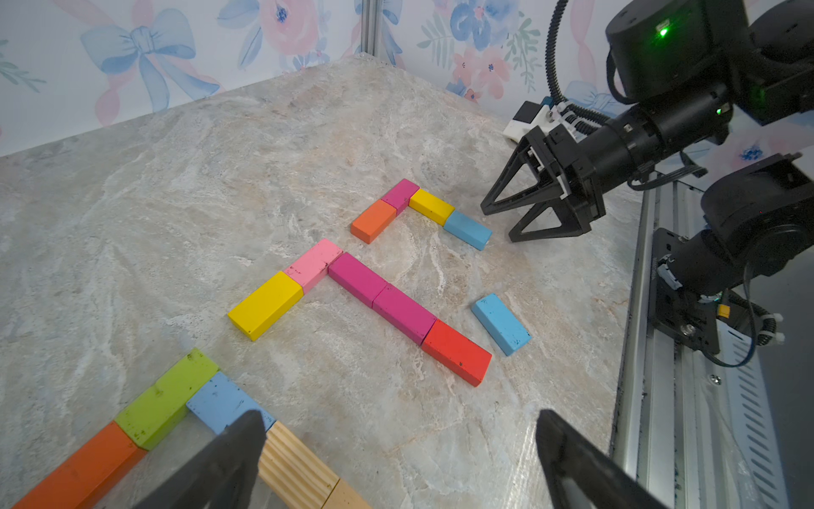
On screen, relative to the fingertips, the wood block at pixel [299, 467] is lower.
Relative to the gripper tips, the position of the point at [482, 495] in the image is lower.
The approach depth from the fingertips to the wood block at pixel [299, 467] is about 5 cm.
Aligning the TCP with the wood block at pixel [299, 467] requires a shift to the left.
